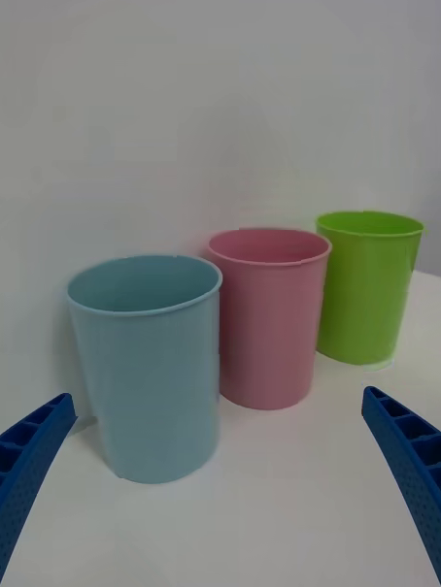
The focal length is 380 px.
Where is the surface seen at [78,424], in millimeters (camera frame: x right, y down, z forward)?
(-193, 178, 515)

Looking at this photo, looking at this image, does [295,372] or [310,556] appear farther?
[295,372]

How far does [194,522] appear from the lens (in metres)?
0.392

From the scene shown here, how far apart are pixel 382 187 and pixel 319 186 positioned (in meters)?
0.217

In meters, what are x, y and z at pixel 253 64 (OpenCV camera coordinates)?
(0.044, -0.312, 0.516)

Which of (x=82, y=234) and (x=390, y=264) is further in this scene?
(x=390, y=264)

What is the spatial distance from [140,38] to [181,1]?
2.79 inches

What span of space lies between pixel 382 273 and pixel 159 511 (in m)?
0.435

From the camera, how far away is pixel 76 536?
0.382m

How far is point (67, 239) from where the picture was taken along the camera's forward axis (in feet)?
1.440

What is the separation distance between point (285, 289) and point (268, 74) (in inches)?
12.39

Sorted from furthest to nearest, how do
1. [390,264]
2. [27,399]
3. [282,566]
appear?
1. [390,264]
2. [27,399]
3. [282,566]

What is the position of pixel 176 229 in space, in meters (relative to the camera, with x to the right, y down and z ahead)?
(-0.060, -0.088, 0.522)

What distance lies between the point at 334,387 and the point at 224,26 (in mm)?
521

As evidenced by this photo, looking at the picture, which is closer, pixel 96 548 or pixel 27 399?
pixel 96 548

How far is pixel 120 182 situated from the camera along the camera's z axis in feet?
1.499

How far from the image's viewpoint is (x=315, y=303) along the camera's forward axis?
1.645ft

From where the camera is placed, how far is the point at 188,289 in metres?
0.478

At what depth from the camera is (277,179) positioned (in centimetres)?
61.0

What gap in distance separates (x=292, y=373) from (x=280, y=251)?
184 millimetres

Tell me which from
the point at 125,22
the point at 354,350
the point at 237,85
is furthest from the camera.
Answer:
the point at 354,350

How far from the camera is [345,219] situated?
0.670 m

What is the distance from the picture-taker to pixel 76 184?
0.428 m
